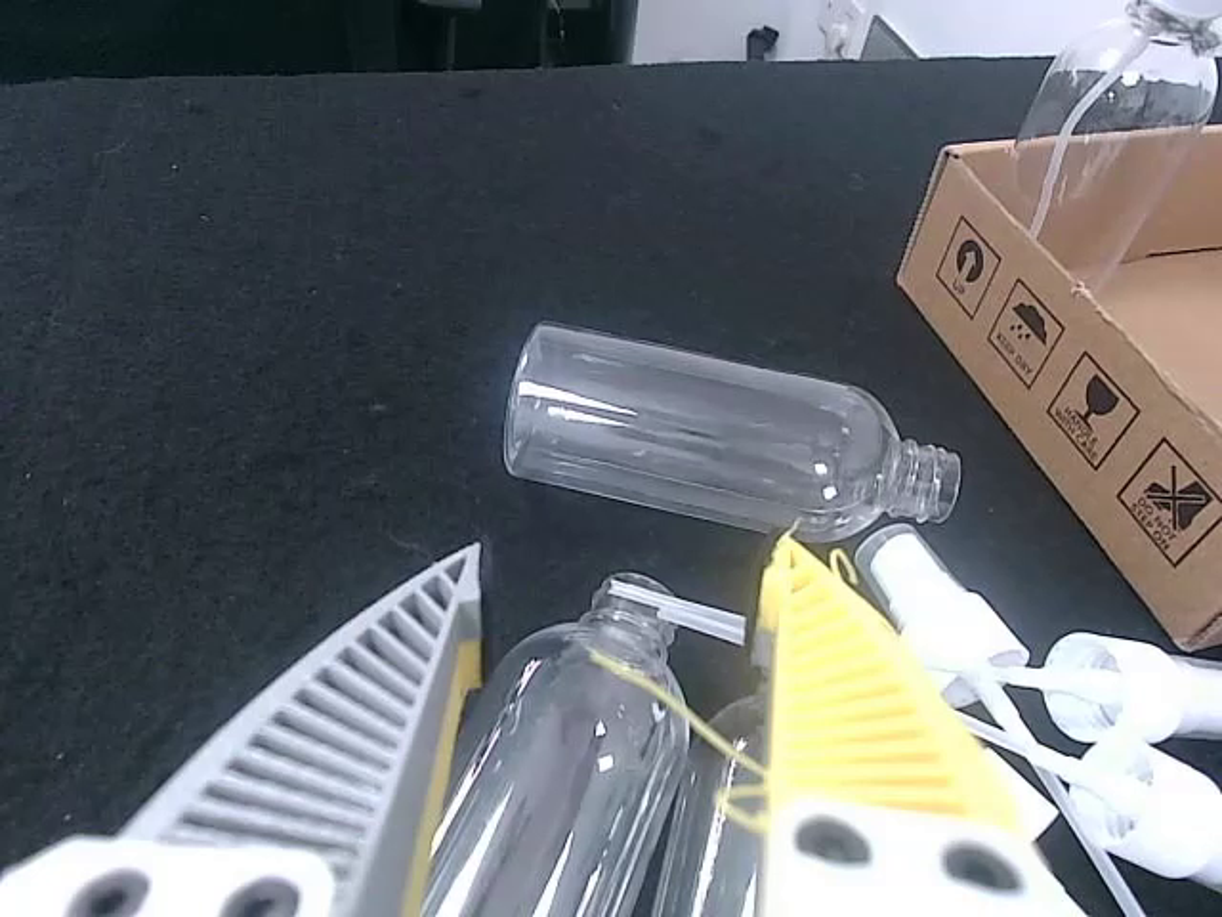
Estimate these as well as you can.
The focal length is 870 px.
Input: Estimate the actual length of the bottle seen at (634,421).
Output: 11.7 cm
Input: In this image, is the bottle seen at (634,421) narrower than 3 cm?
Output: no
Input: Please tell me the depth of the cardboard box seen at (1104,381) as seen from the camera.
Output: 23.5 cm
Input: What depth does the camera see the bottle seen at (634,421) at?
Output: 22.5 cm
